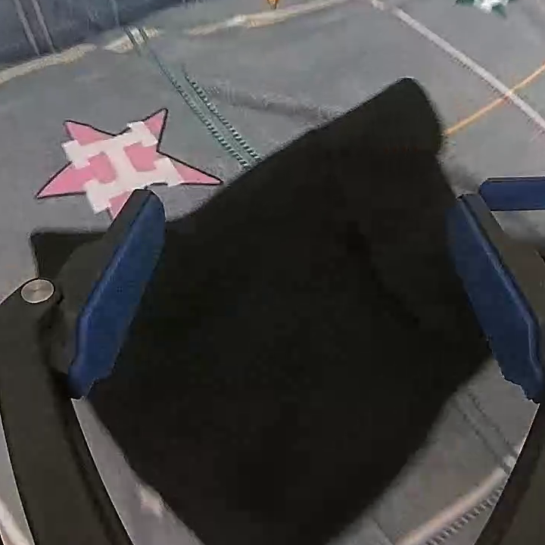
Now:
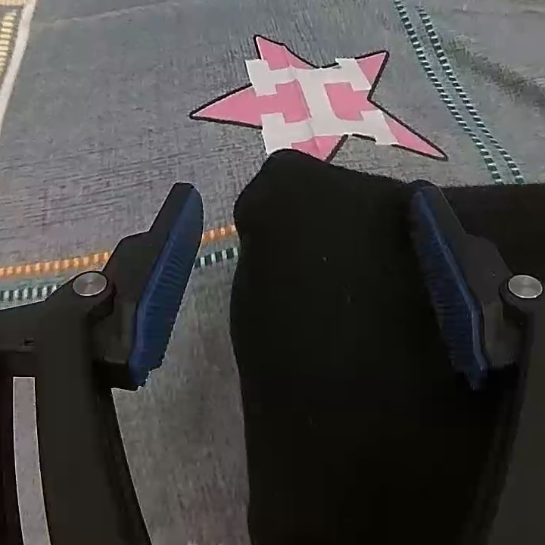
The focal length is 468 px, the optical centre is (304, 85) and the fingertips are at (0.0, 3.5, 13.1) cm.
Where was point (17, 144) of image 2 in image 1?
out of view
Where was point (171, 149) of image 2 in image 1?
[30, 226]
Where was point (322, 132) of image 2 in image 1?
[128, 186]
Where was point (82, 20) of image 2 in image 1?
out of view
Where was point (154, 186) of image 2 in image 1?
[28, 257]
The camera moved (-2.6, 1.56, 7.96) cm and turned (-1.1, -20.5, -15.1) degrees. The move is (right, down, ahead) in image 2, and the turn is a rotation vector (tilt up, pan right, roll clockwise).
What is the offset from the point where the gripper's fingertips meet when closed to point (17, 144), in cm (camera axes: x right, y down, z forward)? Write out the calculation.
Same point in image 1: out of view, so can't triangulate
Depth: about 17.9 cm
Right of the camera: about -12.8 cm
Down from the camera: about 2.6 cm
From the fingertips = (right, down, depth) - fingertips = (-12.8, 2.6, 17.9) - (0.0, 3.5, 13.1) = (-12.8, -0.9, 4.8) cm
Between the fingers? no
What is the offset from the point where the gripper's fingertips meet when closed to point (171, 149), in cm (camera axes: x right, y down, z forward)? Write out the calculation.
Same point in image 1: (30, 226)
Lens distortion: too large to triangulate
Depth: about 18.6 cm
Right of the camera: about -5.5 cm
Down from the camera: about 2.6 cm
From the fingertips = (right, down, depth) - fingertips = (-5.5, 2.6, 18.6) - (0.0, 3.5, 13.1) = (-5.5, -0.9, 5.5) cm
Between the fingers? no
